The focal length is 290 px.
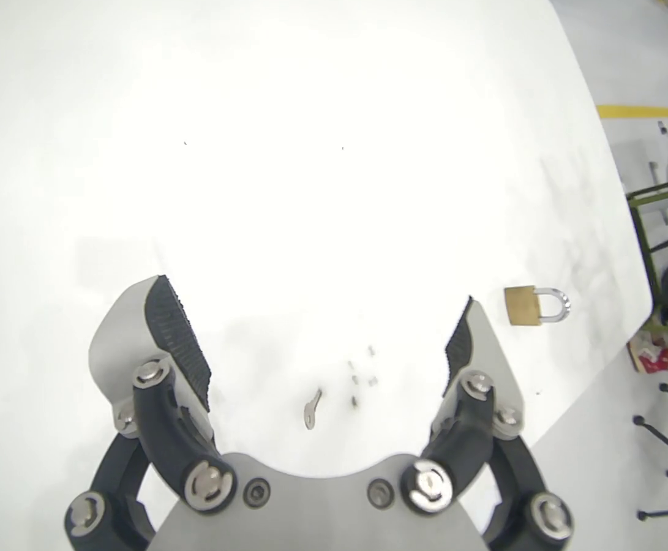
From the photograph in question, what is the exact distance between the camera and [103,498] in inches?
2.50

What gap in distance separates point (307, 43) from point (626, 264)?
585mm

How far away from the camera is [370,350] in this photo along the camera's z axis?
25.7 centimetres

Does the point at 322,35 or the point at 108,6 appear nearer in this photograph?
the point at 108,6

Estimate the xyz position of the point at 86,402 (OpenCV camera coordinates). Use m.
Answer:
(-0.156, 0.080, 0.170)

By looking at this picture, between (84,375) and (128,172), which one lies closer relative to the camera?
(84,375)

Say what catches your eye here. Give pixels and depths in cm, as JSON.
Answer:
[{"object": "key", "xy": [311, 408], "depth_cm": 22.8}, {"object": "padlock", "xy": [521, 308], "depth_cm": 32.4}]

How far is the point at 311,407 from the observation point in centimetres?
22.8

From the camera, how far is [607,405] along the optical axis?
1532 mm

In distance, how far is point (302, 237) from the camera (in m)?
0.24

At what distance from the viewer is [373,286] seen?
267 millimetres

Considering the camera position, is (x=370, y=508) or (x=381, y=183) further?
(x=381, y=183)

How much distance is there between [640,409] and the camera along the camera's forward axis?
1683 millimetres

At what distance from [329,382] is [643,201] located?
183.5 cm

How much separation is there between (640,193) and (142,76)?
2.11m

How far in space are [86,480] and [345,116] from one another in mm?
345

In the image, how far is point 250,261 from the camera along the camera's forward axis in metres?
0.22

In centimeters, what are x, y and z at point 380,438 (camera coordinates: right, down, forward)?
(4.1, 14.4, 25.0)
